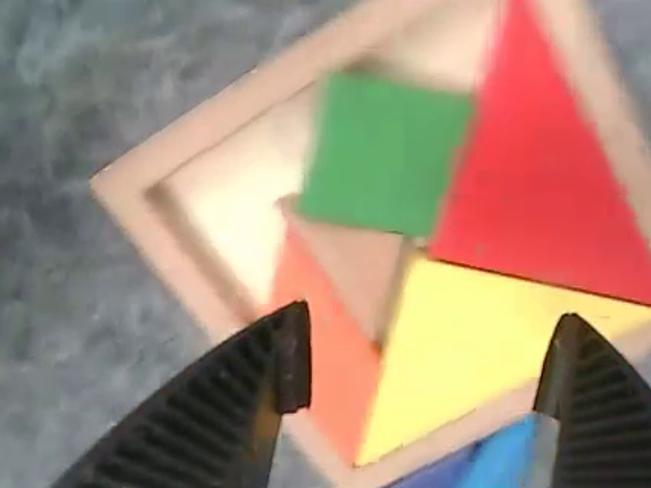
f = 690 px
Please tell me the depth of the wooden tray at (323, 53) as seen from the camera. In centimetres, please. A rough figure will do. 17
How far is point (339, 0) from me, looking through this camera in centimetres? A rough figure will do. 16
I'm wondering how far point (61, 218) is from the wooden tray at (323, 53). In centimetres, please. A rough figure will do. 8
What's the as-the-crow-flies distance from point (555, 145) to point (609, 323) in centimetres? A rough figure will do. 5
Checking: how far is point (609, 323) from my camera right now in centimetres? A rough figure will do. 18
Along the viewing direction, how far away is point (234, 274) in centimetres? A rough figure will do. 19
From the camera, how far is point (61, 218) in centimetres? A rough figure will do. 19
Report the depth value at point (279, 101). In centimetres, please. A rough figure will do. 17
